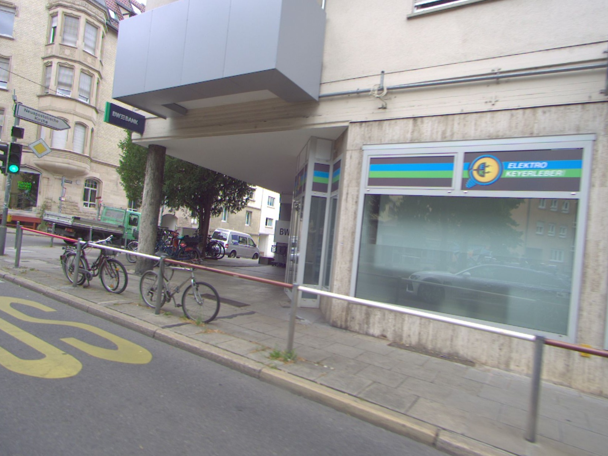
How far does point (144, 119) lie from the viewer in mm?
9851

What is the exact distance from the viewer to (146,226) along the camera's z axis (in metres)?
9.99

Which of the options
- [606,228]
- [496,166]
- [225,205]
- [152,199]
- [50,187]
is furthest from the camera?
[50,187]

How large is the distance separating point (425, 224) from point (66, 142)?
27.3 metres

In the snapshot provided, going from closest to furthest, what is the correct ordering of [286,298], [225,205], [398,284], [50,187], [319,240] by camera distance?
1. [398,284]
2. [319,240]
3. [286,298]
4. [225,205]
5. [50,187]

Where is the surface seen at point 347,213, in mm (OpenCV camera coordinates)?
(767, -239, 6594)

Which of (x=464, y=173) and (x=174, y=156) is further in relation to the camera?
(x=174, y=156)

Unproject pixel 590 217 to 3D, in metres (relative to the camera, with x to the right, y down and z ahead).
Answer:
(3.67, -0.13, 4.71)

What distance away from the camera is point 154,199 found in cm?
1004

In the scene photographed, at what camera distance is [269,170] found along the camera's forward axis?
11.8 metres

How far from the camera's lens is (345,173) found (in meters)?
6.60

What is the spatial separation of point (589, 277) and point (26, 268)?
10.9 meters

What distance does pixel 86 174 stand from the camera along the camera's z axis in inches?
1090

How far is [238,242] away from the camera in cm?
2885

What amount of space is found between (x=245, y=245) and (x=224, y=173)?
16.8 meters

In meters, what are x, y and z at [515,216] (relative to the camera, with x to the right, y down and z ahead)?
(3.22, -0.17, 5.60)

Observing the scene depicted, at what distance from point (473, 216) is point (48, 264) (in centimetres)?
1032

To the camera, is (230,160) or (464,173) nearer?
(464,173)

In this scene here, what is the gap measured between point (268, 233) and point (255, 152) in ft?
142

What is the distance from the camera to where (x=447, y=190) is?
5677 millimetres

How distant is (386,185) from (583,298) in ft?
10.2

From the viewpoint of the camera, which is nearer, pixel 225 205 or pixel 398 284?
pixel 398 284

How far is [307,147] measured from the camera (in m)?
8.05
